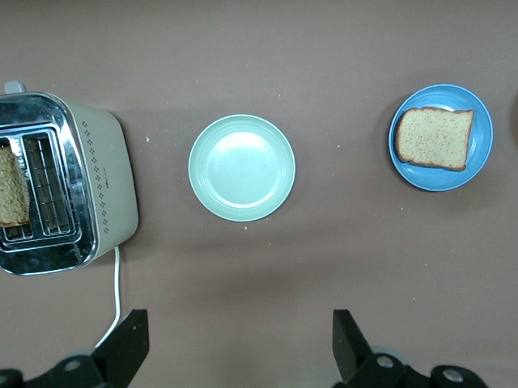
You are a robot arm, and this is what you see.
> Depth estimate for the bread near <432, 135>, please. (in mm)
The camera is separated from the bread near <432, 135> by 586 mm.
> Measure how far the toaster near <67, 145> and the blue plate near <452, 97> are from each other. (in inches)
In the real scene, the toaster near <67, 145> and the blue plate near <452, 97> are separated by 26.1 in, point to point.
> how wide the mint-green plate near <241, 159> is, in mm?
For the mint-green plate near <241, 159>, the width is 199 mm.
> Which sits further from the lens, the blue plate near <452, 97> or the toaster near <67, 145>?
For the toaster near <67, 145> versus the blue plate near <452, 97>, the deeper object is the blue plate.
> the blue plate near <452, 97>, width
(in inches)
Width-wise, the blue plate near <452, 97> comes in at 7.8 in.
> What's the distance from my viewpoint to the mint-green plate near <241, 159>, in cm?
In this image, the depth of the mint-green plate near <241, 159> is roughly 60.1 cm.
